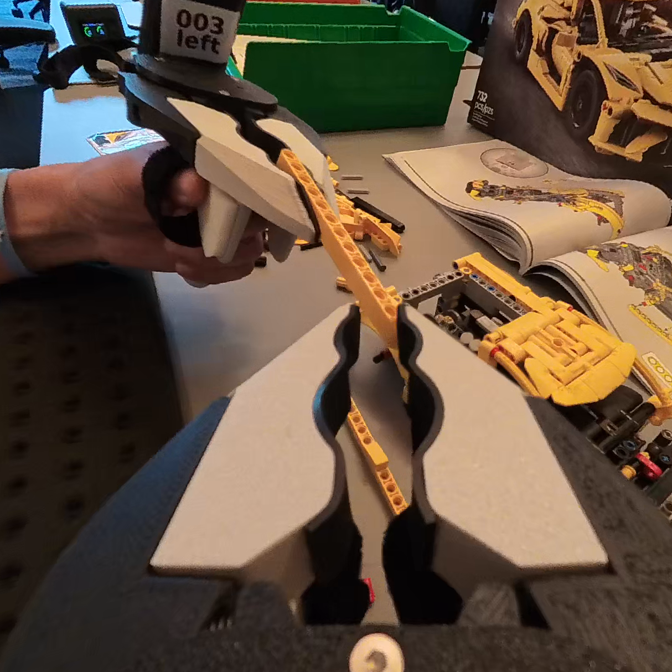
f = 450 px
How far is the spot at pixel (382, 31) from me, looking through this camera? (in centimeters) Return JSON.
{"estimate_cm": 71.1}
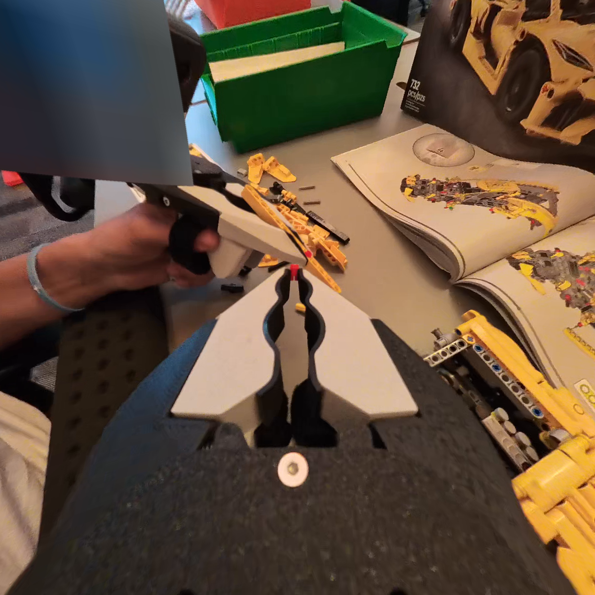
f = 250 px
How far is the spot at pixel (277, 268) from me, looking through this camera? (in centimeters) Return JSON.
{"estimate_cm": 29.2}
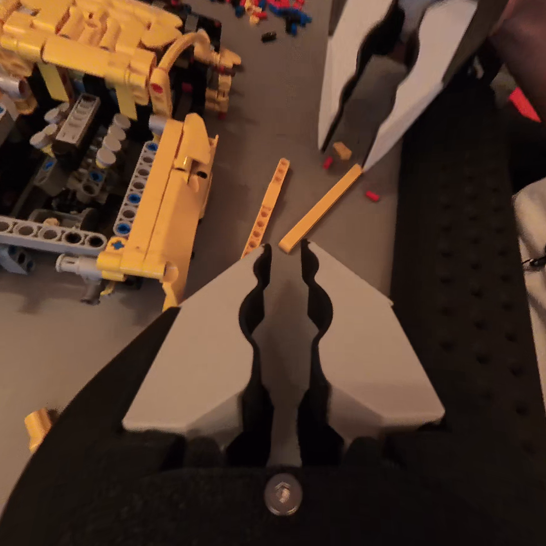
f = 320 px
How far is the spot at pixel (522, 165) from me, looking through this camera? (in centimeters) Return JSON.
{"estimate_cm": 34.4}
